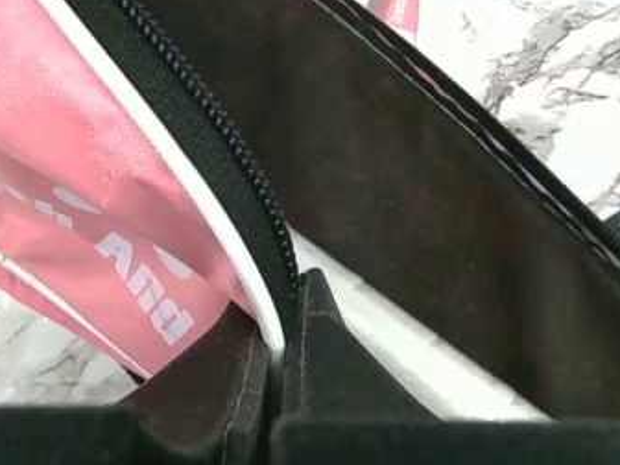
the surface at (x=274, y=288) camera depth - 10cm
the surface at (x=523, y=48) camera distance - 32cm
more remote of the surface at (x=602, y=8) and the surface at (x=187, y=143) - the surface at (x=602, y=8)
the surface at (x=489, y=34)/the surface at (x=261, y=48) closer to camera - the surface at (x=261, y=48)
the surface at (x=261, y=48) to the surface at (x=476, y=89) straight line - 10cm
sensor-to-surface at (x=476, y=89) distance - 31cm
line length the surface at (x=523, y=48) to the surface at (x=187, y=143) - 26cm
